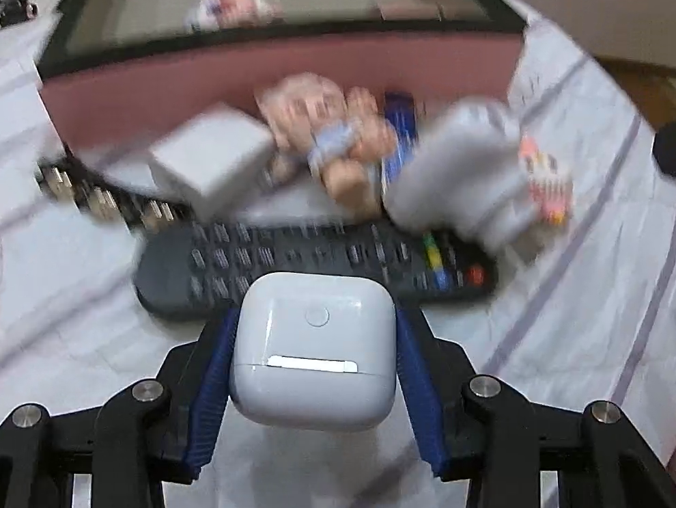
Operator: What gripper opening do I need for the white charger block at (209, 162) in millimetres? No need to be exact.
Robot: Roughly 54 mm
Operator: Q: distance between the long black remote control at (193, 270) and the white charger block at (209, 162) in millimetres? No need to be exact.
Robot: Roughly 51 mm
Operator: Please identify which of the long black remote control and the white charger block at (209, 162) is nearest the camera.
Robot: The long black remote control
